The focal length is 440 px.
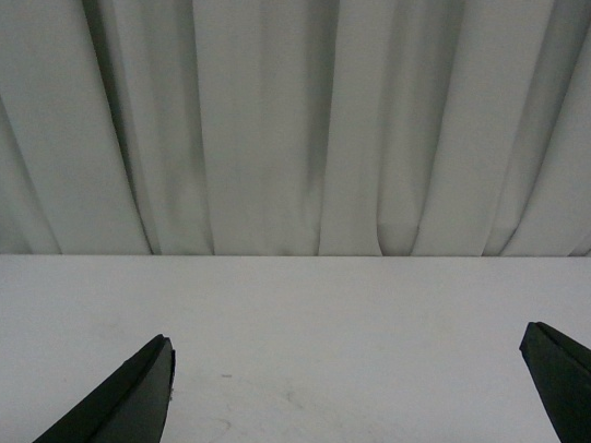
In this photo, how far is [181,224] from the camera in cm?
57.4

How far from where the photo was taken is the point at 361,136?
18.82 inches

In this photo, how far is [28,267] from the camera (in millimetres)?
578

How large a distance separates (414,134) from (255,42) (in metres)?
0.202

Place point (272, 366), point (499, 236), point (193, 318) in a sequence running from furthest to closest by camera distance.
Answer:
point (499, 236), point (193, 318), point (272, 366)

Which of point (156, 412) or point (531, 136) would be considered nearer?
point (156, 412)

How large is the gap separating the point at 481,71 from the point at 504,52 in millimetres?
25

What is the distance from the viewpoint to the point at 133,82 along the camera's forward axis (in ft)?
1.503

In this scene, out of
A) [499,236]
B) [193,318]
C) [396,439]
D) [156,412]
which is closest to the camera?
[156,412]

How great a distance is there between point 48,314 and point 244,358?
0.798 ft

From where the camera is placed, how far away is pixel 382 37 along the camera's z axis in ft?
1.389

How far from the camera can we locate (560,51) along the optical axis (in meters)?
0.446

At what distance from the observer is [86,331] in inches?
18.58

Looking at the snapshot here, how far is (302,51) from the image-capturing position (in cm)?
44.4

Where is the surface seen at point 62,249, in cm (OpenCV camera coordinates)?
(-32.3, 3.9, 59.8)

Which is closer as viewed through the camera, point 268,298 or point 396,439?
point 396,439

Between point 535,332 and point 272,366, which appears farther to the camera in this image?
point 272,366

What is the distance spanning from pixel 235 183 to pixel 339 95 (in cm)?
16.1

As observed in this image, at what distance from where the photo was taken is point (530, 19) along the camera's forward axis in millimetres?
408

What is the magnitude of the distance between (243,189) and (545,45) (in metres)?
0.355

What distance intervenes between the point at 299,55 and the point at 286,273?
10.45 inches

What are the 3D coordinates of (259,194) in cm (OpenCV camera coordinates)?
(-4.4, -3.2, 53.6)

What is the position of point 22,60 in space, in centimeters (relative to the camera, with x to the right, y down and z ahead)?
(-27.8, -16.4, 44.5)
